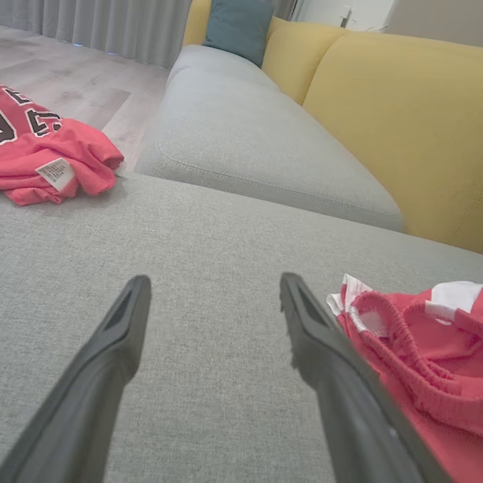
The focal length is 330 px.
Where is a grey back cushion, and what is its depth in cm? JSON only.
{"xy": [238, 22], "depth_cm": 235.1}
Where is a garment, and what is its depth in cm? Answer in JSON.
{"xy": [3, 145], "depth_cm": 32.6}
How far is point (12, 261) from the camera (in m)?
0.23
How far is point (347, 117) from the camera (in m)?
1.08
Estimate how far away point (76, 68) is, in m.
2.36
